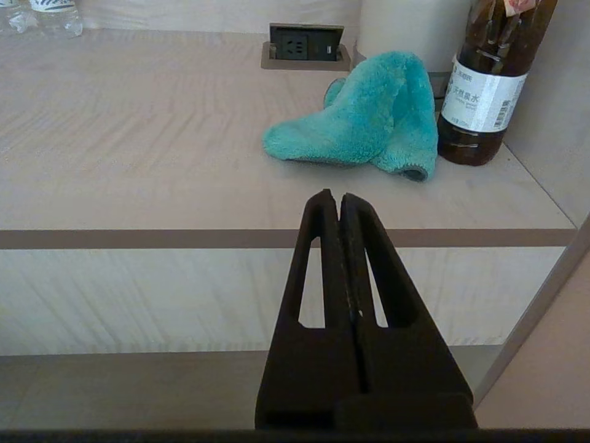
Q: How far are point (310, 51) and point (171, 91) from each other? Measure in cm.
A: 22.8 centimetres
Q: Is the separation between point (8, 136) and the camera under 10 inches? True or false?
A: false
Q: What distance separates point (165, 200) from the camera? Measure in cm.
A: 33.8 centimetres
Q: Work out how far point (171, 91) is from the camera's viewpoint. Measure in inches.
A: 20.0 inches
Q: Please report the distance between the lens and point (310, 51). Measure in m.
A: 0.607 metres
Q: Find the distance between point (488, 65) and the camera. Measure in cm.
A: 32.0 centimetres
